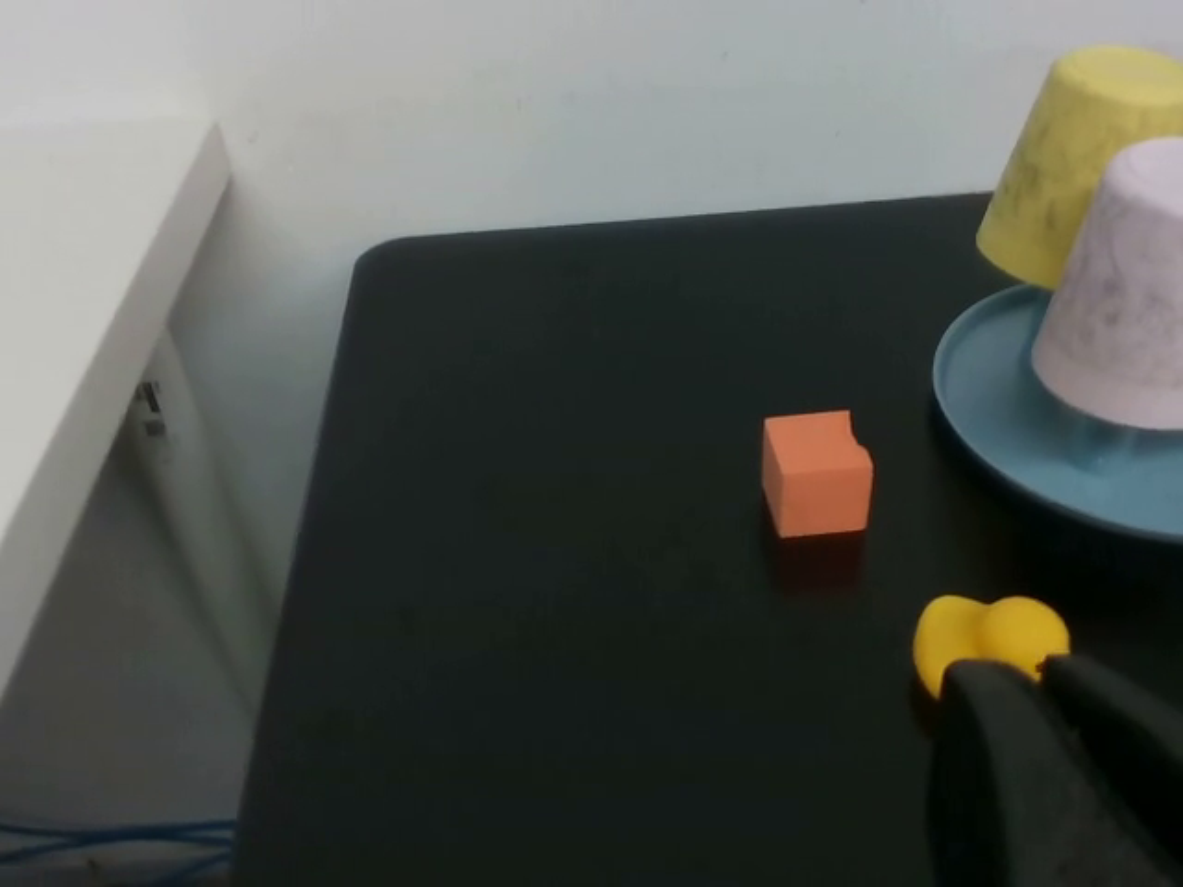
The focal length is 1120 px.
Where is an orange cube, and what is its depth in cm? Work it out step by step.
Location: (819, 470)
Opposite edges: (812, 415), (823, 533)
Apparent size = sqrt((823 - 812)^2 + (533 - 415)^2) = 119 px
Actual size: about 5.5 cm
Distance from the camera = focal length * actual size / apparent size = 1120 * 5.5 / 119 = 51.8 cm
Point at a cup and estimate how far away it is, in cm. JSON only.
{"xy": [1106, 100], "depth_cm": 49.0}
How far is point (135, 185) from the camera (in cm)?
65.2
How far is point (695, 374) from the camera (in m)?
0.632
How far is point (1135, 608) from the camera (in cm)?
48.0
